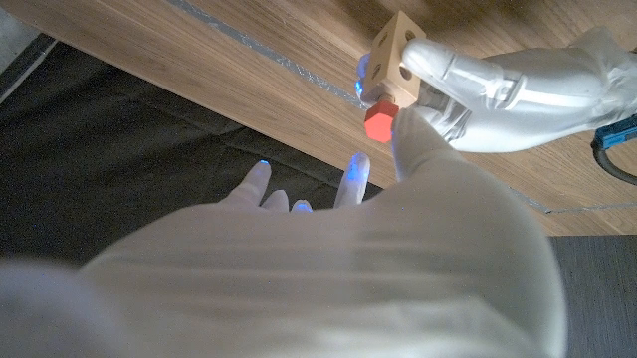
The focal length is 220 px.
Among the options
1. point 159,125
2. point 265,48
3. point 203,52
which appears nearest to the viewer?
point 265,48

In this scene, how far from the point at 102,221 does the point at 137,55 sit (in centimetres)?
30.7

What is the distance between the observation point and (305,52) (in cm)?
33.3

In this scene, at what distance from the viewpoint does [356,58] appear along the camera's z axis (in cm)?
32.2

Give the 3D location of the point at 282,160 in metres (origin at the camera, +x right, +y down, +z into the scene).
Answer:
(-0.110, -0.065, 0.599)

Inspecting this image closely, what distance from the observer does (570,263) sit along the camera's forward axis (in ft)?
4.955

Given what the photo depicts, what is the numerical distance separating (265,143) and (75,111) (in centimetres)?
37.5

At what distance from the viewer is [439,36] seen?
26.8 centimetres

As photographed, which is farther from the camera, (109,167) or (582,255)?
(582,255)

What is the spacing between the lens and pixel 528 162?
437mm

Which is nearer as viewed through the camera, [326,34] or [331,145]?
[326,34]

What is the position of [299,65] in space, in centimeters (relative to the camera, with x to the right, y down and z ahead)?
(-3.8, -18.0, 35.6)

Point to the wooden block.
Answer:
(395, 48)

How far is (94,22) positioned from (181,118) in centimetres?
19.0

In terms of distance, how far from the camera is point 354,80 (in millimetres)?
357

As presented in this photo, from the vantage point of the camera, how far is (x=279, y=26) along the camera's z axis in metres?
0.305

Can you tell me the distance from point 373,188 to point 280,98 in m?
0.410

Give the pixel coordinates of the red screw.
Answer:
(378, 122)

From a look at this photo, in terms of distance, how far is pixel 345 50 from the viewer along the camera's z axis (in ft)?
1.030
